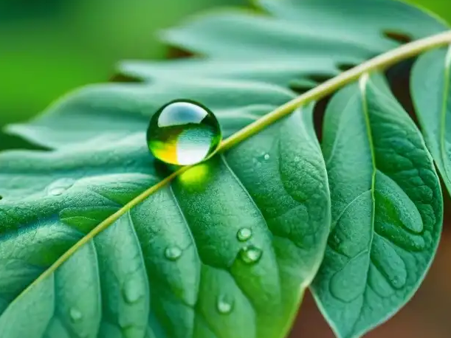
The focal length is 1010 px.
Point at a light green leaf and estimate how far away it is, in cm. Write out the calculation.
Location: (376, 209)
Opposite edges: (366, 331), (380, 77)
Apparent size = √((380 − 366)² + (331 − 77)²) = 254 px
Real size ≈ 2.7 cm
Distance = focal length × real size ÷ apparent size = 1010 × 2.7 ÷ 254 = 10.7 cm
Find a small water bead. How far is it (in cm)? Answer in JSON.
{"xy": [184, 133], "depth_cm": 11.2}
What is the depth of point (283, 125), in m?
0.12
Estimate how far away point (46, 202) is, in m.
0.11
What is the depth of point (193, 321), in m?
0.10
